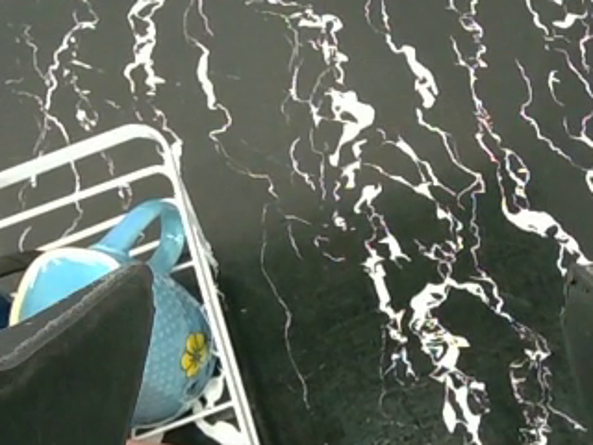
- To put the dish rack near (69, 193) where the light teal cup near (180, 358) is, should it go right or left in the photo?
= right
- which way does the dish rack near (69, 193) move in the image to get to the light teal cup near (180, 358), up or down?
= down
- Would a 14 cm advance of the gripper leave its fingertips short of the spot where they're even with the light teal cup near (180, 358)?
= No
